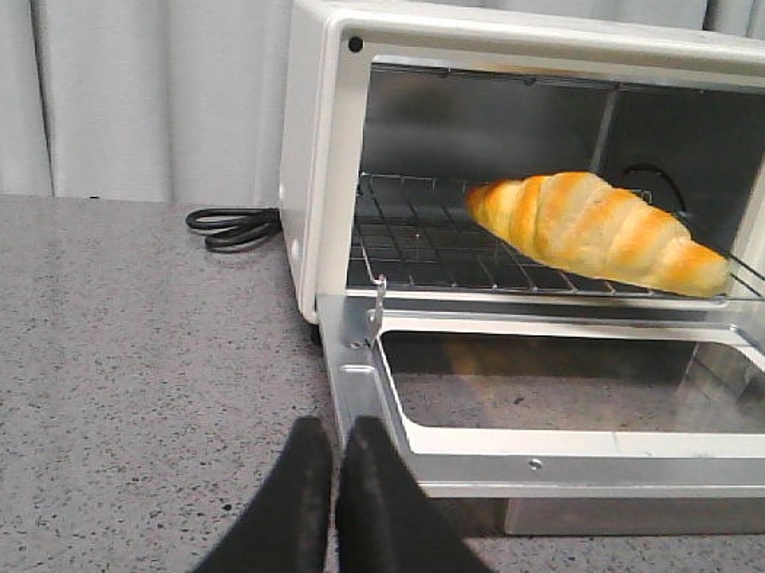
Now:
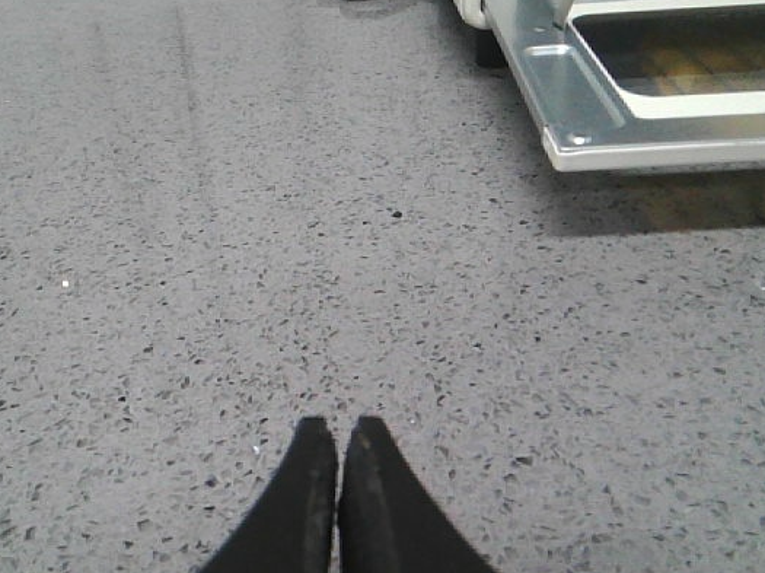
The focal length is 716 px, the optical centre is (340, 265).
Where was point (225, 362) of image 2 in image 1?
out of view
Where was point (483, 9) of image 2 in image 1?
[315, 310]
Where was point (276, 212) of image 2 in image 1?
[123, 497]
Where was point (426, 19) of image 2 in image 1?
[276, 282]
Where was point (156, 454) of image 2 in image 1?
out of view
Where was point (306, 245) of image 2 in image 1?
[146, 537]
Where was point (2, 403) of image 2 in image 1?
out of view
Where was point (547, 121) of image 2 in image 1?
hidden
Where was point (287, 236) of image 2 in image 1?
[131, 527]
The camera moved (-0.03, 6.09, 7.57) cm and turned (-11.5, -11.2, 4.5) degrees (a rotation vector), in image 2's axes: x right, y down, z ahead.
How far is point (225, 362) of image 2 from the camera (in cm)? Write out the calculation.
In image 1: out of view, so can't triangulate
Depth by eye ≈ 20.6 cm
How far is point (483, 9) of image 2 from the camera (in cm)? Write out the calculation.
In image 1: (315, 310)
Lens distortion: small
With the camera's turn undone = (315, 310) rotated by (11.5, 11.2, -4.5) degrees = (455, 161)
Shift in y = 161 - 9 = 152 px
Pixels from centre = 161 - 265 = -104 px
Depth = (focal length * move down - pixels from centre * move ahead) / shift = (716 * 6.09 - (-104) * 7.57) / 152 = (4360.44 - (-787.28)) / 152 = 5147.72 / 152 = 33.9 cm
